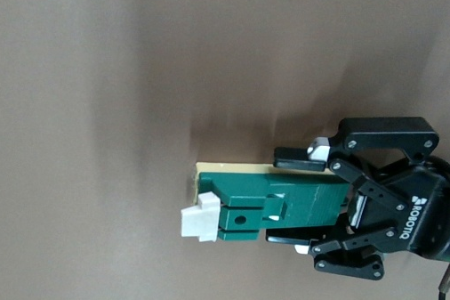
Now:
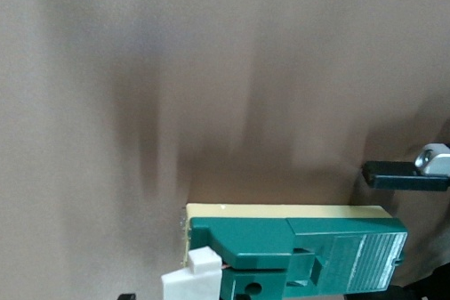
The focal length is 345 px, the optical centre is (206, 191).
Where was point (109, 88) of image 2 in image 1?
[145, 83]
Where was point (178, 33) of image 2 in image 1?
[193, 46]
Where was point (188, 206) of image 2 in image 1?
[197, 164]
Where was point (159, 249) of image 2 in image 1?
[176, 194]
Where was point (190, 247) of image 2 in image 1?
[199, 192]
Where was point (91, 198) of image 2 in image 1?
[129, 158]
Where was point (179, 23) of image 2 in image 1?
[194, 39]
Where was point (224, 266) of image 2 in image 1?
[221, 204]
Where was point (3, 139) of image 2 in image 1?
[71, 117]
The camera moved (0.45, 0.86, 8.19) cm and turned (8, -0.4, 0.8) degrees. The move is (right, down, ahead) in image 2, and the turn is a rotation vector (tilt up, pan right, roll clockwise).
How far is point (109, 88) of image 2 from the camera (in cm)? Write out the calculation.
In image 1: (145, 83)
Lens distortion: small
Corrected for the turn = (145, 83) rotated by (-8, 0.4, -0.8) degrees = (148, 135)
Disparity in y = 135 − 88 = 47 px
Pixels from centre = 135 − 191 = -56 px
Depth = (focal length × move down − pixels from centre × move ahead) ÷ disparity = (345 × 0.86 − (-56) × 8.19) ÷ 47 = (296.7 − (-458.64)) ÷ 47 = 755.34 ÷ 47 = 16.1 cm
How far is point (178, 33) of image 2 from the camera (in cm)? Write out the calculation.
In image 1: (193, 46)
Lens distortion: small
Corrected for the turn = (193, 46) rotated by (-8, 0.4, -0.8) degrees = (194, 100)
Disparity in y = 100 − 33 = 67 px
Pixels from centre = 100 − 191 = -91 px
Depth = (focal length × move down − pixels from centre × move ahead) ÷ disparity = (345 × 0.86 − (-91) × 8.19) ÷ 67 = (296.7 − (-745.29)) ÷ 67 = 1041.99 ÷ 67 = 15.6 cm
